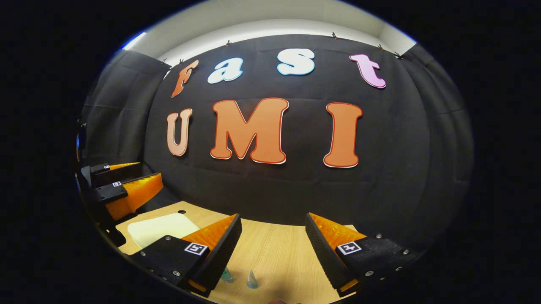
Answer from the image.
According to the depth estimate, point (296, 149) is 52.0 cm from the camera.
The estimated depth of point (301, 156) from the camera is 52.0 cm.
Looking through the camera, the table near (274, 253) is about 39.5 cm away.
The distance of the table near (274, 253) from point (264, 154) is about 45.8 cm.
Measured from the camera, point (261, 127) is 53.8 cm away.
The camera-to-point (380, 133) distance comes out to 44.8 cm.
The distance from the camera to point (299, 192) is 54.9 cm.
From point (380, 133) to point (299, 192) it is 46.7 cm.
